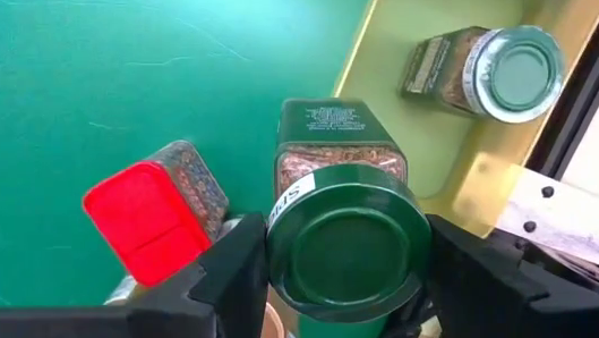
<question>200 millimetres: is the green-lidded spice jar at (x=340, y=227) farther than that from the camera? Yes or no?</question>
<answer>No.</answer>
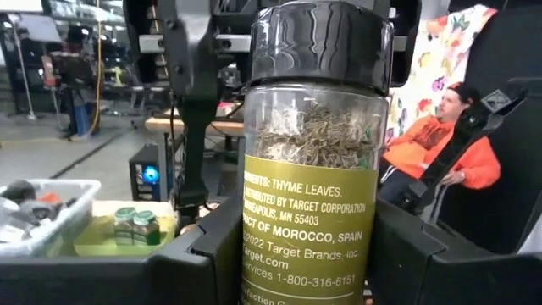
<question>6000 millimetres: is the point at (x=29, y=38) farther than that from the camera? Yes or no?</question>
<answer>No.</answer>
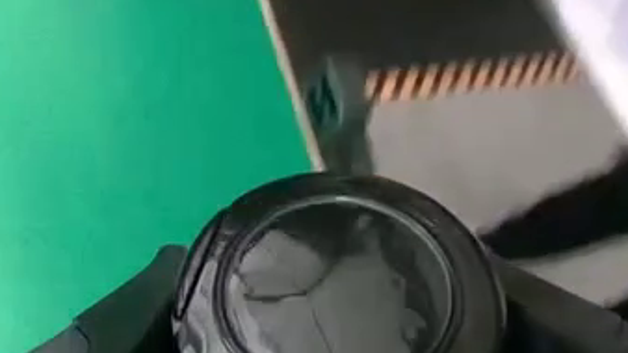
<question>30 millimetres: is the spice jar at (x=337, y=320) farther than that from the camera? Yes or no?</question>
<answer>Yes.</answer>
